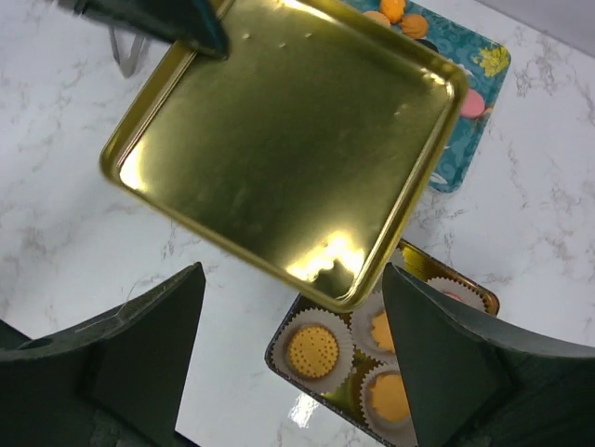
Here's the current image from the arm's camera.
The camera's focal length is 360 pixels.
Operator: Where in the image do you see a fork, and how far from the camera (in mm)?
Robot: I can't find the fork in this picture.
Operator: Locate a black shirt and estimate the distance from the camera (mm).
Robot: No black shirt in view, so I can't say.
